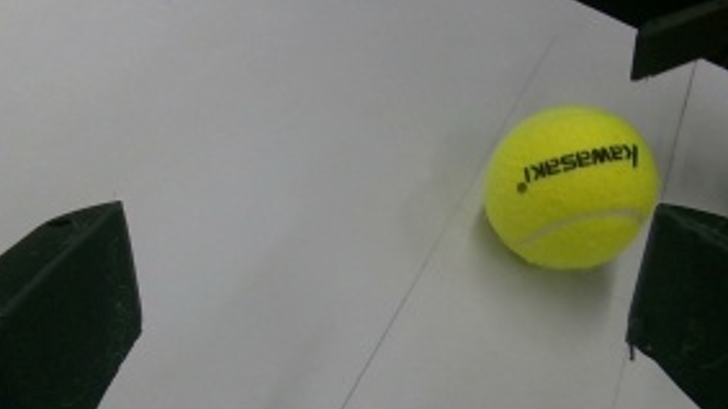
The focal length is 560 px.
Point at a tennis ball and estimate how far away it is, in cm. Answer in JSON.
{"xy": [572, 191], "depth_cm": 20.3}
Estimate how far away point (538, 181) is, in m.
0.209
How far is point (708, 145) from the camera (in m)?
0.337
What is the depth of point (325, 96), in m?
0.283
